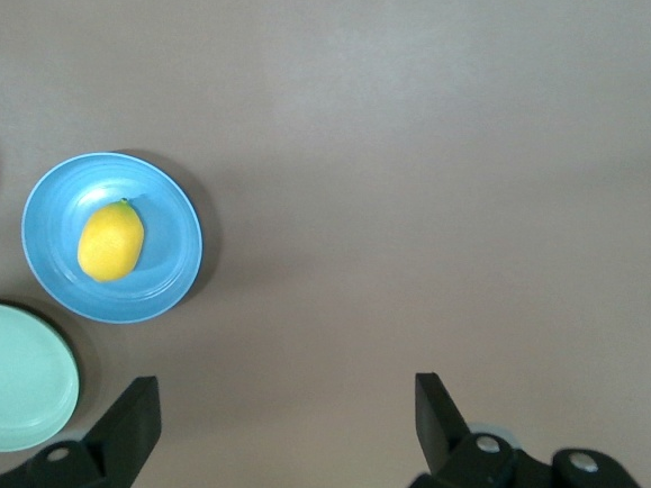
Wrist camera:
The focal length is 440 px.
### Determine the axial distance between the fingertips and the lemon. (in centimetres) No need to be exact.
31 cm.

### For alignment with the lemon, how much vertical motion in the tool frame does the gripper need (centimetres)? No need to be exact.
1 cm up.

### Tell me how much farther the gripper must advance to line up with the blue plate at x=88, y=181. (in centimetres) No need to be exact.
34 cm.

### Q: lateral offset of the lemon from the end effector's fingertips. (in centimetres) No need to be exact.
20 cm to the left.

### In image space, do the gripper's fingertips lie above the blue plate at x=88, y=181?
No.

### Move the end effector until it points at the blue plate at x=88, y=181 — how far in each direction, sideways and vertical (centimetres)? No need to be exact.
25 cm to the left / 7 cm up.

